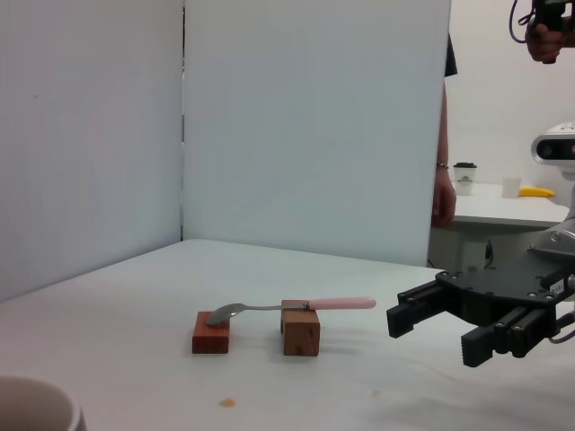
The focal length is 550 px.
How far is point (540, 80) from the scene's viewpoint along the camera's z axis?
7.757 feet

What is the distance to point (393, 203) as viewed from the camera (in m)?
0.81

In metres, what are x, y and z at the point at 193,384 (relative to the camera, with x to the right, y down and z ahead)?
(-0.064, 0.123, 0.403)

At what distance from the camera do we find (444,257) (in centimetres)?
200.8

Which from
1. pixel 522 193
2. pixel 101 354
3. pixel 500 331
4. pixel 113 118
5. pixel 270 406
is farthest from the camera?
pixel 522 193

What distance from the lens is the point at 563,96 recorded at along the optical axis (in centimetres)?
234.1

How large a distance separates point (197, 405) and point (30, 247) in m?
0.32

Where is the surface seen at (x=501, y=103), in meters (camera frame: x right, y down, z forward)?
(0.972, -0.505, 2.438)

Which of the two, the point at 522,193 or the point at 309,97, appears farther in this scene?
the point at 522,193

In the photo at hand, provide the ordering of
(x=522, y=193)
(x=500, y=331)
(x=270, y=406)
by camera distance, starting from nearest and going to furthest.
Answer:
(x=500, y=331) < (x=270, y=406) < (x=522, y=193)

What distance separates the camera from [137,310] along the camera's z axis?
558 millimetres

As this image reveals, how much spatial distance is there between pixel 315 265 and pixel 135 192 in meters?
0.28

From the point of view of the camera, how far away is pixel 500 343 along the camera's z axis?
0.32m

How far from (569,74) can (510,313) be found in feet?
7.71

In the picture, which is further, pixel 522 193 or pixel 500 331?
pixel 522 193

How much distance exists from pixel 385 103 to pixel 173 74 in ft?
1.09

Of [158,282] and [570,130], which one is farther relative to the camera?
[158,282]

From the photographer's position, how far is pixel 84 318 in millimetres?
530

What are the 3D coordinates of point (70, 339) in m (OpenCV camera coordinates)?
(-0.182, 0.105, 0.475)

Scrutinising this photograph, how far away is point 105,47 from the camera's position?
0.69 meters

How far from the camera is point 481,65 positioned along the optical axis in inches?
96.49

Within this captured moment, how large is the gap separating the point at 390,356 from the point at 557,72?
2274 millimetres

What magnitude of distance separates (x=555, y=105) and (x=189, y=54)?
6.526 ft
